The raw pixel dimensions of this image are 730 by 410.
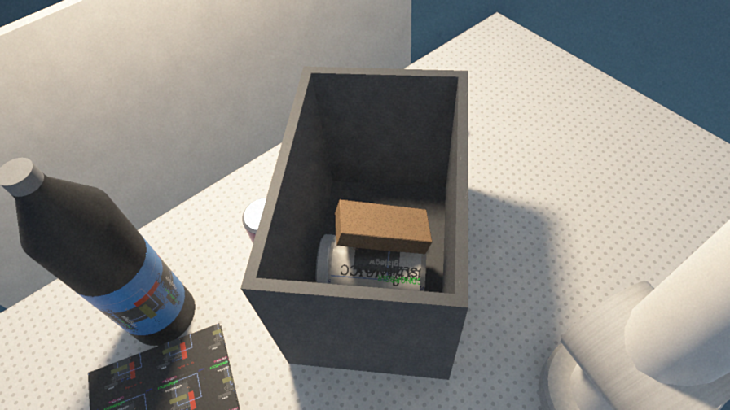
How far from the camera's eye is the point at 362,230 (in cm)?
56.1

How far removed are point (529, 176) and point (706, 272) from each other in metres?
0.432

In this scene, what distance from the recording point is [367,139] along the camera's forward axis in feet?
2.249

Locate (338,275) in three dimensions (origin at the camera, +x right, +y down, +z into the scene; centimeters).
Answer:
(-3.2, 8.6, 59.9)

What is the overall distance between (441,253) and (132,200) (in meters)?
0.714

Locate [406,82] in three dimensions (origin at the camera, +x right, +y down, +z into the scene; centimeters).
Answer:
(5.0, -14.8, 59.3)

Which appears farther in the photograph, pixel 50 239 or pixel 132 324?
pixel 132 324

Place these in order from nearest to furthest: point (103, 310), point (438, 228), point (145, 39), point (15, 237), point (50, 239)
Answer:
point (50, 239), point (103, 310), point (438, 228), point (145, 39), point (15, 237)

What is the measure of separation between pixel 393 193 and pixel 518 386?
1.054ft

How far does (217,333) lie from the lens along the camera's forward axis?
63.6 cm

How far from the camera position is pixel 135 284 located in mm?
533

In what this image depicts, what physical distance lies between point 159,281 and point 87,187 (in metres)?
0.144

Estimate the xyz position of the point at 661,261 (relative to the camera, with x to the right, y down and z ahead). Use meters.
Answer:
(0.400, 0.076, 0.664)

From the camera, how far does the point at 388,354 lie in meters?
0.541

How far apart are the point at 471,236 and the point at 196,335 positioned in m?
0.397

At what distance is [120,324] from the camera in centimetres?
58.4

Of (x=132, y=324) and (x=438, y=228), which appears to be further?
(x=438, y=228)

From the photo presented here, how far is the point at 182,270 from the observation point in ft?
2.313

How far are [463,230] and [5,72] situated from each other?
0.737 metres

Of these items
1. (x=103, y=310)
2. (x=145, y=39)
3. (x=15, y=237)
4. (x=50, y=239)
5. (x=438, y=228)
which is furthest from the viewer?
(x=15, y=237)

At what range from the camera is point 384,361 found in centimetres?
56.4

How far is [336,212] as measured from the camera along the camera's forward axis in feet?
1.941

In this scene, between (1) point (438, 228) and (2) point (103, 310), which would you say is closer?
(2) point (103, 310)
